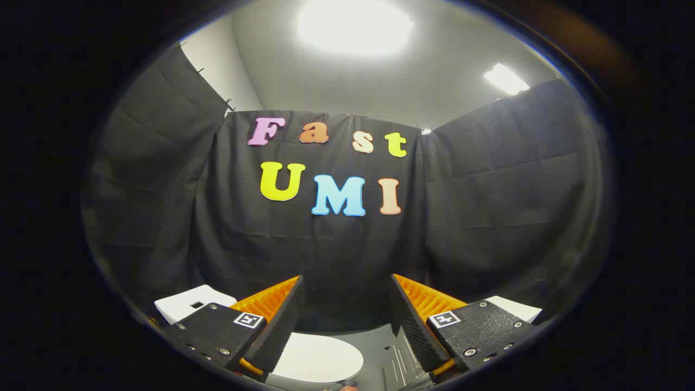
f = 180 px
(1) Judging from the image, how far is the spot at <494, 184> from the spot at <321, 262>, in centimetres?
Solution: approx. 121.0 cm
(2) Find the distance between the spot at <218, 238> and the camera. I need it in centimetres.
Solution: approx. 95.7 cm
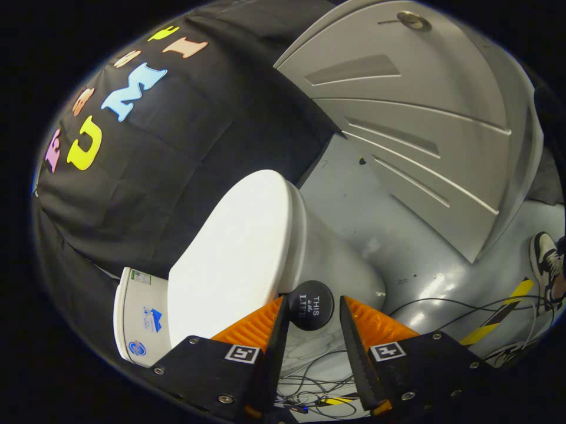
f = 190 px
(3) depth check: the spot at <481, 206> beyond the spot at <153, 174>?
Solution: no
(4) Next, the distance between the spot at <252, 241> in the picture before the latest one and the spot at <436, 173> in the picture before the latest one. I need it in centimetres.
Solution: approx. 144.9 cm
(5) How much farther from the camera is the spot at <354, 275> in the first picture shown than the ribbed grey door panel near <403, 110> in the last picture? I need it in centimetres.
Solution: 96.9 cm
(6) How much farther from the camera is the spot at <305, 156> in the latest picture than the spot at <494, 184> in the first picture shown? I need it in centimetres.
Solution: 33.2 cm
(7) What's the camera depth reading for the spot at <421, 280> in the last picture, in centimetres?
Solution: approx. 35.1 cm
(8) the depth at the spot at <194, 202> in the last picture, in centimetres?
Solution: approx. 97.1 cm
